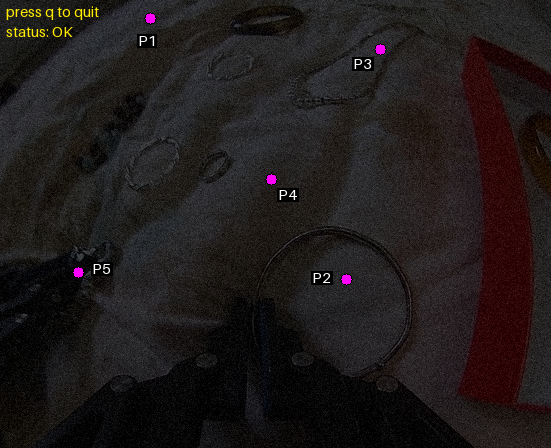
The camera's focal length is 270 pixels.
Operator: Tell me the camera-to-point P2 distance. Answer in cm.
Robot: That's 10.8 cm.
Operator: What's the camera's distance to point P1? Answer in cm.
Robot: About 30.0 cm.
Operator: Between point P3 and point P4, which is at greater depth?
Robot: Point P3, by depth.
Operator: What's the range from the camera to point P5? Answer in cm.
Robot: Point P5 sits about 12.3 cm away.
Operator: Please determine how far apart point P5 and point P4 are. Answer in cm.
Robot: Best guess: 11.9 cm.
